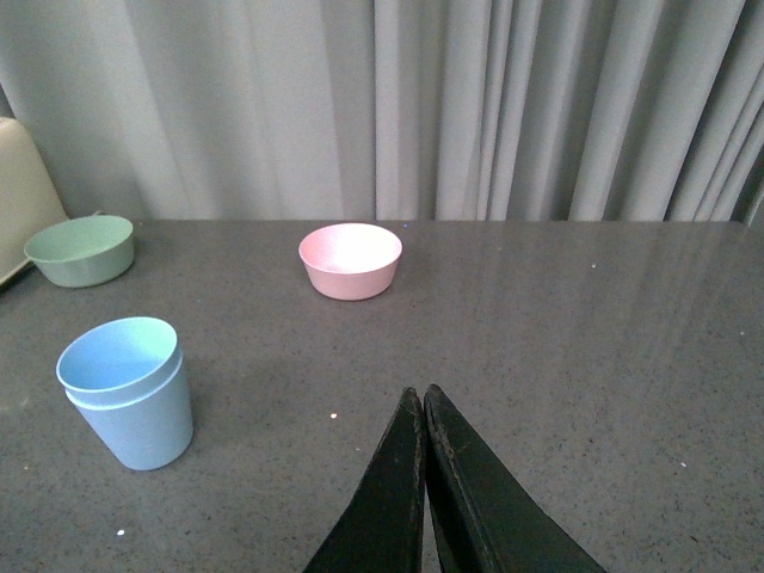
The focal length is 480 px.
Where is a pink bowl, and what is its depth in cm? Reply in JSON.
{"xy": [349, 258], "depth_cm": 61.2}
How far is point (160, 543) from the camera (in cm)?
30.9
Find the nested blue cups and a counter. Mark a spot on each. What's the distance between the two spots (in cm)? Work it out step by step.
Nested blue cups: pixel (127, 387), depth ≈ 30.1 cm
Counter: pixel (573, 334), depth ≈ 49.3 cm
Gap across the image ≈ 36.2 cm
Depth gap = 49.3 − 30.1 = 19.2 cm
Total distance = √(gap across the image² + depth gap²) = √(36.2² + 19.2²) = 41.0 cm
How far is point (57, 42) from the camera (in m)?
0.604
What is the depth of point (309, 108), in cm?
63.2
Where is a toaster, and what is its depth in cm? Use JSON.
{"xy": [20, 197], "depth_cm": 60.3}
